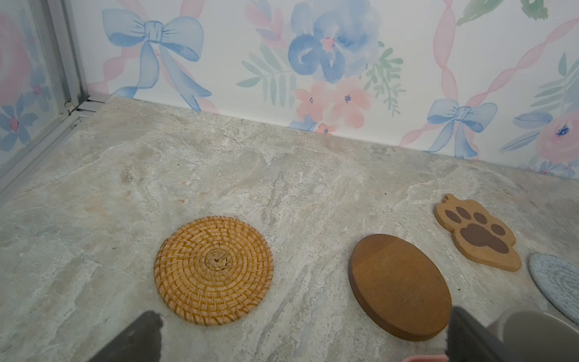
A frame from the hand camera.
Looking at the point at (456, 242) and the point at (126, 360), the one further back is the point at (456, 242).
Looking at the point at (338, 202) and the point at (73, 232), the one further back is the point at (338, 202).
Looking at the point at (362, 198) and the point at (104, 160), the one further back is the point at (362, 198).
Measured point to point, the point at (126, 360) and the point at (104, 160) are 32.7 centimetres apart.
